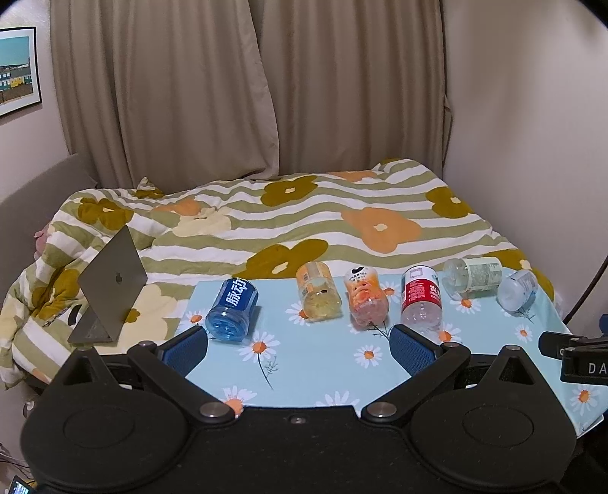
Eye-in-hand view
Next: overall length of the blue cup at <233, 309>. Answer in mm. 103 mm.
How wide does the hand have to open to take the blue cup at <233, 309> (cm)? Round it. 6 cm.
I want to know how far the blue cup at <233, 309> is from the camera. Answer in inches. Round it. 16 in.
